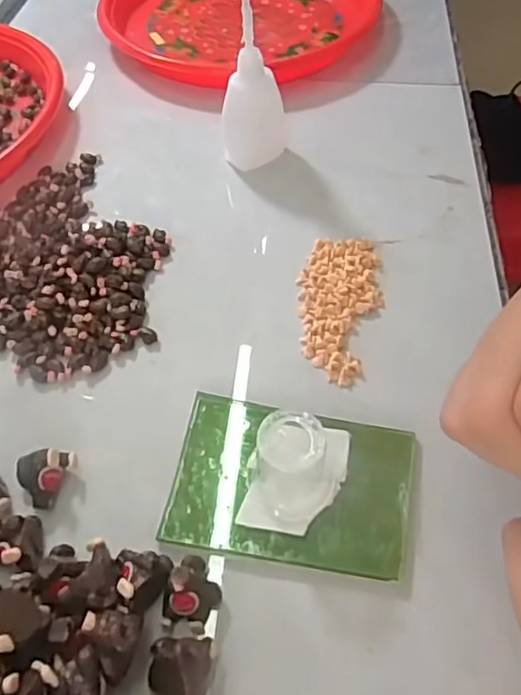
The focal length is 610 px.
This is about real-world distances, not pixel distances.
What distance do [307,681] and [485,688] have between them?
6.5cm

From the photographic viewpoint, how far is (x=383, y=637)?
26.0 cm

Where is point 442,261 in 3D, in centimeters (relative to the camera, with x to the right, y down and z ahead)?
(10.8, -5.2, 36.0)

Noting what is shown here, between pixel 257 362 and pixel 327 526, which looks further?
pixel 257 362

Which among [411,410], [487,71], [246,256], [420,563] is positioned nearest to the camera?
[420,563]

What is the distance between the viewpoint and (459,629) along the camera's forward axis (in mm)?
257

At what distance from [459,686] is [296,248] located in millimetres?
219

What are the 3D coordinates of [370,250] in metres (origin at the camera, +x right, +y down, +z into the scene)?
(0.066, -0.058, 0.360)

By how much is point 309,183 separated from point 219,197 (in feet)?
0.200

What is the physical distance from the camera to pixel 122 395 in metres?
0.319

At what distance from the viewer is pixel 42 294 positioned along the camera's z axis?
1.112ft

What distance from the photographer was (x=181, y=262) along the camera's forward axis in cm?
36.4

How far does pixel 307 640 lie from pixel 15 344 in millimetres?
197

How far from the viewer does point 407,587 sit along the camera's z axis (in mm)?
265

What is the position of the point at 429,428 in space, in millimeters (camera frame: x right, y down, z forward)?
(79, 36, 298)

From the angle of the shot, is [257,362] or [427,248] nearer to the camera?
[257,362]

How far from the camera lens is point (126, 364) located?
0.326 m

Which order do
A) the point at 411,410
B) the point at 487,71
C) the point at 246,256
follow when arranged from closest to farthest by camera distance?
the point at 411,410 → the point at 246,256 → the point at 487,71

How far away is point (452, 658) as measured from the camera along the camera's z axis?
254mm

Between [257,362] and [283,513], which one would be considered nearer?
[283,513]

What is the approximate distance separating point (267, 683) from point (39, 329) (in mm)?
195

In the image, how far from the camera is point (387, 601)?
10.40 inches

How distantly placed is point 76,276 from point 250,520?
0.532ft
